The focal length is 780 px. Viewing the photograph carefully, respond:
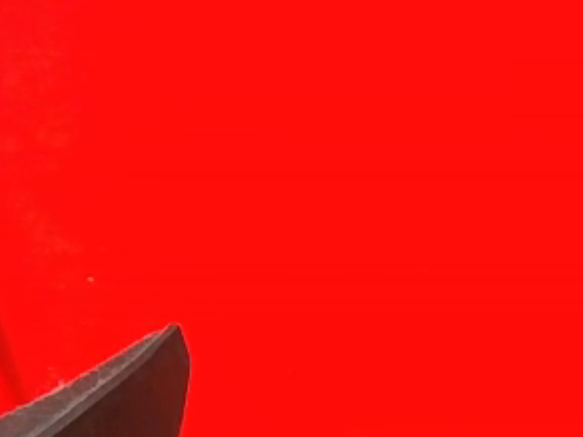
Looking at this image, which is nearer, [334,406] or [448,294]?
[448,294]

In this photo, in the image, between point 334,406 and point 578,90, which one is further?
point 334,406

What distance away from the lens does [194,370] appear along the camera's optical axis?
32.3 cm

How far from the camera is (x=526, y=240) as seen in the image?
249 mm

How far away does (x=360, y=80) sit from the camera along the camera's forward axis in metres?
0.278

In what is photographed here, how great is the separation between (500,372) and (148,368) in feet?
0.518

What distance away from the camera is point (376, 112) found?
0.275 metres

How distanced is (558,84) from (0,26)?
0.820 feet

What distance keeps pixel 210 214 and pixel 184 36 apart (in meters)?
0.070

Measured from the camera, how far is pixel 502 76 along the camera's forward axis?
0.251m

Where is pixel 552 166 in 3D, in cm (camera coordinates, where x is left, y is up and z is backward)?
(-8.4, 1.7, -24.4)

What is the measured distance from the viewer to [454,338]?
0.264m

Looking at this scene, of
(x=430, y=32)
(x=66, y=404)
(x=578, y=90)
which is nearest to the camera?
(x=66, y=404)

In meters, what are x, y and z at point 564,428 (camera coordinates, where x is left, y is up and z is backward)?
(-0.090, -0.070, -0.246)

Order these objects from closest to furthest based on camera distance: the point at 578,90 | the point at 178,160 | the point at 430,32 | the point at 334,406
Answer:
the point at 578,90 → the point at 430,32 → the point at 334,406 → the point at 178,160

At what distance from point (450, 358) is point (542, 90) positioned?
96 mm

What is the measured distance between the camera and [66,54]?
1.145ft

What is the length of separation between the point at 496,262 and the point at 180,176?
0.133 meters

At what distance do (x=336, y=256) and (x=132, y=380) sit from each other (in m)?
0.167

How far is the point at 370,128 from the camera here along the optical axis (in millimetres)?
276

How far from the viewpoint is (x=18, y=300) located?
37.1 cm

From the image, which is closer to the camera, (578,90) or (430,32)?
(578,90)

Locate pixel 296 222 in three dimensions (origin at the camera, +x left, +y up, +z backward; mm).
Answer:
(-3, -2, -294)
